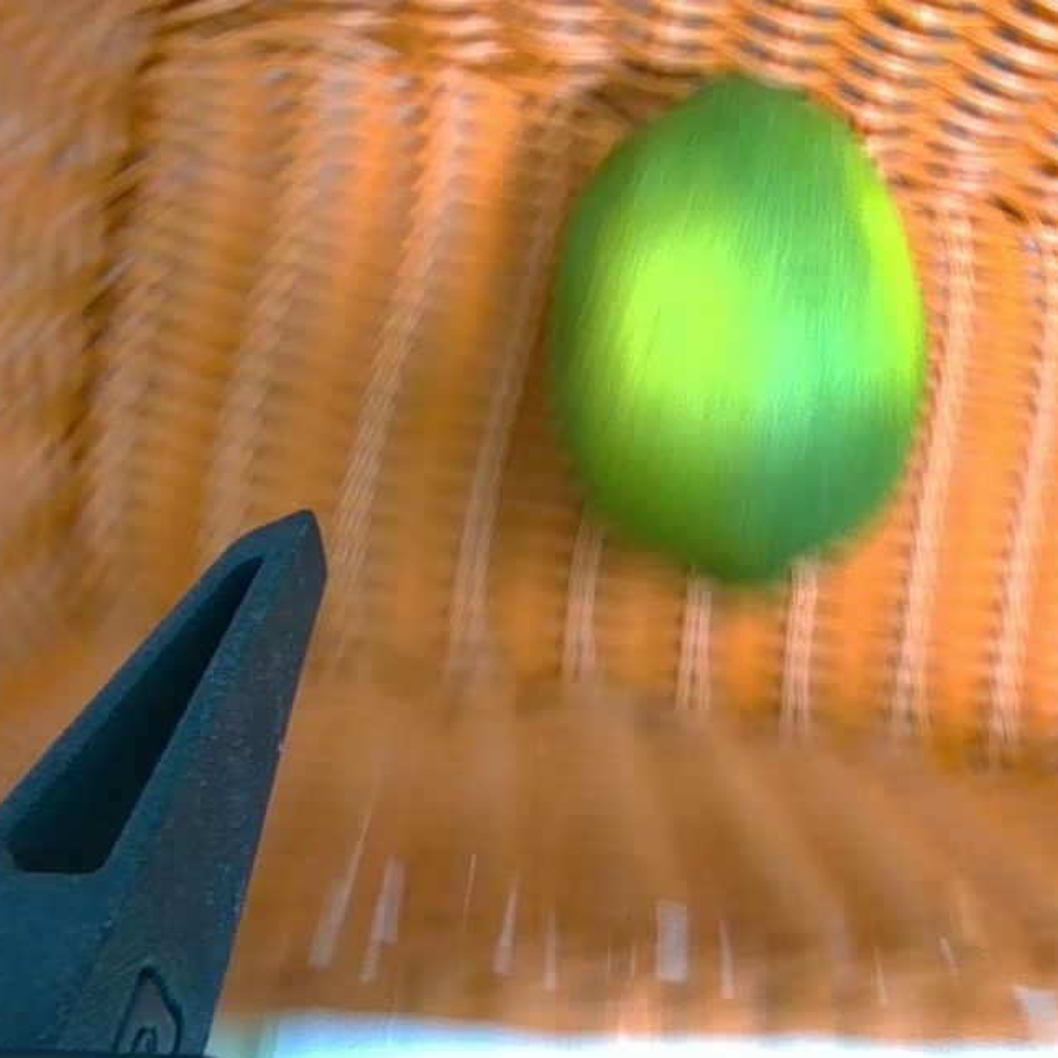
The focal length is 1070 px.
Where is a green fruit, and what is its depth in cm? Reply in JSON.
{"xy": [735, 301], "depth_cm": 17.2}
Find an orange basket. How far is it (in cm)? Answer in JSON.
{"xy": [50, 281], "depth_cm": 19.1}
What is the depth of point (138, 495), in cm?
20.5
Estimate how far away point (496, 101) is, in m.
0.217
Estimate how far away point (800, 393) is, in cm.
17.4
